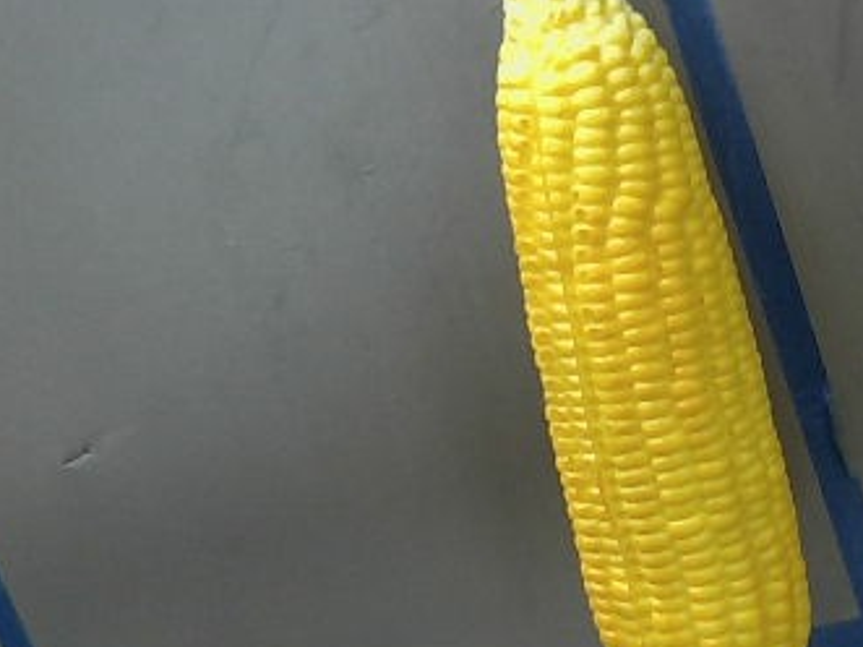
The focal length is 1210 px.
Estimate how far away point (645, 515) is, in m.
0.259
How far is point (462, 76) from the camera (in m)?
0.290
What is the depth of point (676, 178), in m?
0.251
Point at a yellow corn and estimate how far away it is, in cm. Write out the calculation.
Pixel: (658, 418)
Endpoints: (527, 320), (736, 272)
Span in pixels = √((736 - 527)² + (320 - 272)²) = 214 px
Real span ≈ 4.7 cm
Distance from the camera = focal length · real span / span in pixels = 1210 · 4.7 / 214 = 26.6 cm
